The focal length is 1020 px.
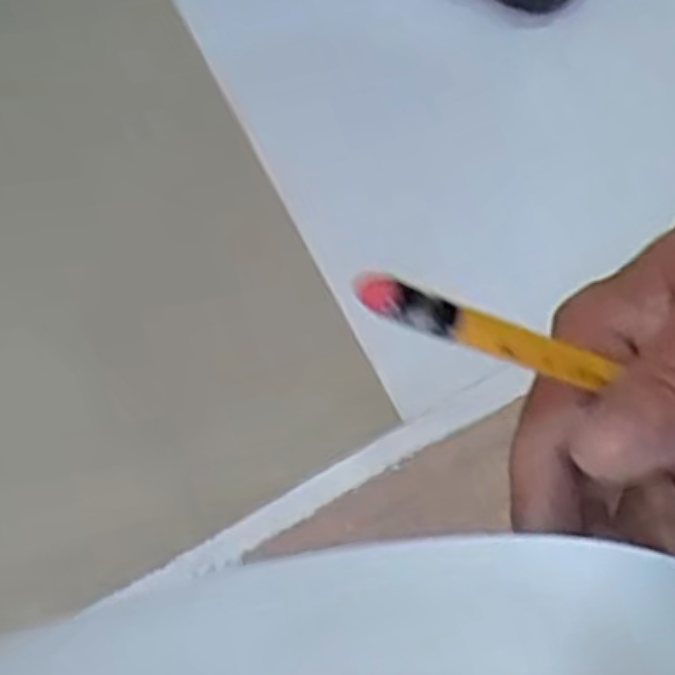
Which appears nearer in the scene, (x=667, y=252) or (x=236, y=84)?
(x=667, y=252)

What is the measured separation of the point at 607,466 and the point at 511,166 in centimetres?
57.6

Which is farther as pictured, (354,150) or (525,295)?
(525,295)

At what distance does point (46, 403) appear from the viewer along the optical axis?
1.08 m

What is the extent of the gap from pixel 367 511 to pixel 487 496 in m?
0.07

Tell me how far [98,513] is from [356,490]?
0.65m

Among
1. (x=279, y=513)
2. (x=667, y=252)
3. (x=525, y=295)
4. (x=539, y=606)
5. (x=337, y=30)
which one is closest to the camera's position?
(x=539, y=606)

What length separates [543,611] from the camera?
8.89 inches

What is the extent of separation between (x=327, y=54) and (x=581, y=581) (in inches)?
20.59

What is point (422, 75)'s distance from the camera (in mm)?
702

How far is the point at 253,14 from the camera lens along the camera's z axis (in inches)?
27.36

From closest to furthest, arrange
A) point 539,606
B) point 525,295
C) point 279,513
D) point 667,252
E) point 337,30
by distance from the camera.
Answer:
point 539,606, point 667,252, point 279,513, point 337,30, point 525,295

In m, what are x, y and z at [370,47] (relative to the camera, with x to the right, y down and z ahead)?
(0.023, -0.193, 0.682)

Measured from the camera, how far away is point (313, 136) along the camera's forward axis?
72.7 centimetres

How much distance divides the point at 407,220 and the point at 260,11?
198mm

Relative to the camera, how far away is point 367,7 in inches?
26.98

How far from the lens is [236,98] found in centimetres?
70.1

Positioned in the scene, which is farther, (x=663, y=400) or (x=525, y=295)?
(x=525, y=295)

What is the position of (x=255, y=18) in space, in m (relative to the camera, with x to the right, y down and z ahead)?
(-0.054, -0.214, 0.694)

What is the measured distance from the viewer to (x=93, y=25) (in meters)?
1.03

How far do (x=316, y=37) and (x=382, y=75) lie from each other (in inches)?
1.99

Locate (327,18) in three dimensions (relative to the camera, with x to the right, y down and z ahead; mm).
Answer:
(-6, -214, 689)

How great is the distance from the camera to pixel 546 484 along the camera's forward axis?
0.846 ft
